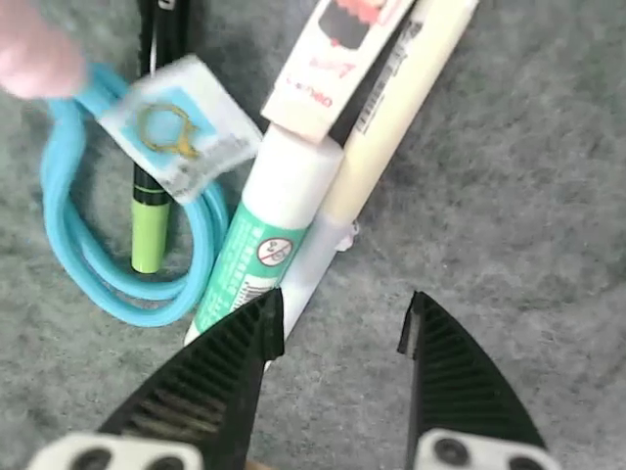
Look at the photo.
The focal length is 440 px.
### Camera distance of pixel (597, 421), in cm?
Around 17.3 cm

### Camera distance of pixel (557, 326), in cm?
Around 15.0 cm

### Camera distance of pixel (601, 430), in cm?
Around 17.6 cm

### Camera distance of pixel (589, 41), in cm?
Around 10.6 cm

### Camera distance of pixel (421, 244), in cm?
Around 13.7 cm

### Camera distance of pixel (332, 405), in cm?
Around 17.8 cm

